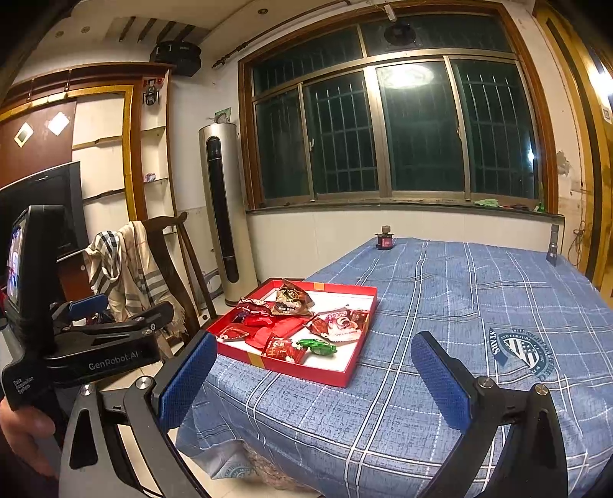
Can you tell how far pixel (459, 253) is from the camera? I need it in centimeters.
around 64.0 cm
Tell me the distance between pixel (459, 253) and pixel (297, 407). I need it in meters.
around 0.652 m
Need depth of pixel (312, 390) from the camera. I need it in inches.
around 11.1 in
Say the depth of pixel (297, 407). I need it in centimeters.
around 25.6 cm
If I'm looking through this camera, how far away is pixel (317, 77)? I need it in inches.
around 62.5 in
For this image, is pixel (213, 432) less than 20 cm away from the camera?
no
